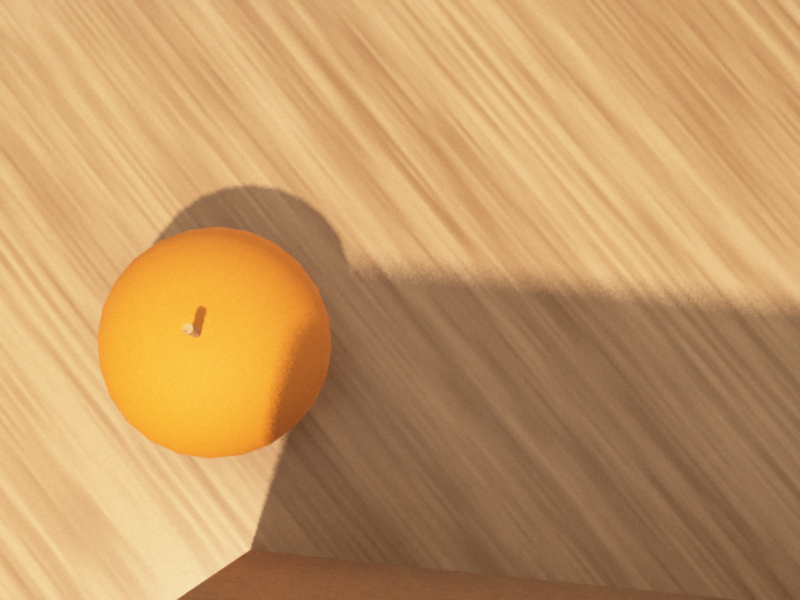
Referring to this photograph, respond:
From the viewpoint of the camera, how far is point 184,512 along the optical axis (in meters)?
0.326

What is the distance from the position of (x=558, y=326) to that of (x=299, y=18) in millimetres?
121

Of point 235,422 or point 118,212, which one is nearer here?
point 235,422

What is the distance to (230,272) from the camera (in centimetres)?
28.1

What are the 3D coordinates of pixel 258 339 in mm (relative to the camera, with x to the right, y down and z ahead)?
(-35, 10, 278)

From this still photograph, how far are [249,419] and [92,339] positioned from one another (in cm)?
7.5

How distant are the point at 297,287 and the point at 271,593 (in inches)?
3.16

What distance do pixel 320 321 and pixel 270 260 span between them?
0.81 inches

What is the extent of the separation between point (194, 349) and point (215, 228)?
0.038m

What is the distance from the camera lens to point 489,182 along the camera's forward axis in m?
0.337

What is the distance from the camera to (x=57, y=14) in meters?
0.345

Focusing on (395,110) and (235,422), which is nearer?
(235,422)

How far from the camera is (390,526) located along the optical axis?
1.067 ft

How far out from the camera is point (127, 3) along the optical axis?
345 millimetres

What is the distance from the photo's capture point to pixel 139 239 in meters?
0.336

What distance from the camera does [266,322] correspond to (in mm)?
280

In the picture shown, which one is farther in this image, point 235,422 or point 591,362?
point 591,362

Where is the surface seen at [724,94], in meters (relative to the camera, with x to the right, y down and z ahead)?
(0.097, -0.061, 0.339)

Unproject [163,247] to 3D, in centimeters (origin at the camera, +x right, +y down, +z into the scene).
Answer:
(-6.0, -1.3, 29.0)

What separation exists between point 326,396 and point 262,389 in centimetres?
5.2

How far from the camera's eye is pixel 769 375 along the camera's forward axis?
1.080ft
